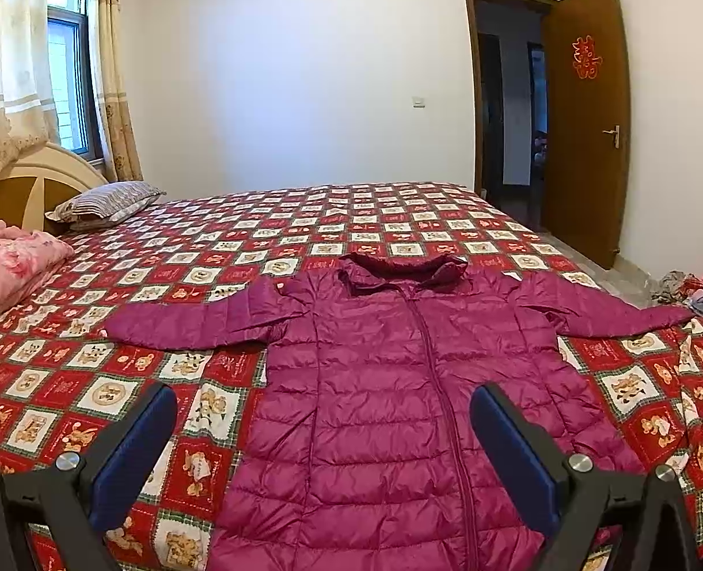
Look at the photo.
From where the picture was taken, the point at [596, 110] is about 6.0 feet away.
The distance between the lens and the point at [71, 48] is 4.1 feet.
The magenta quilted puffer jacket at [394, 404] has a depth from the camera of 1.3 feet.
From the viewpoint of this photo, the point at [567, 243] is 8.4 feet away.
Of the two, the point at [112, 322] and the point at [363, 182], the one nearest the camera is the point at [112, 322].
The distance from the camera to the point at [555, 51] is 6.6 feet.
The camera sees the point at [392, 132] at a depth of 7.7 feet.
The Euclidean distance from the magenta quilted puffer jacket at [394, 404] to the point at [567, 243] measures 9.3 feet.
